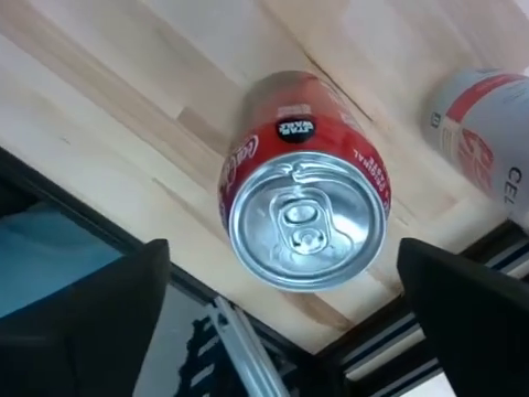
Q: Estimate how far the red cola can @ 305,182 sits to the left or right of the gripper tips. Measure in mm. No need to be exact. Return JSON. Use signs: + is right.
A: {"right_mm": 5}
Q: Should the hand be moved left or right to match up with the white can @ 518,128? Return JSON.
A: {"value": "right"}
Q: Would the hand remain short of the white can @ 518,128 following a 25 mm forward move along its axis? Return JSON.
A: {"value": true}
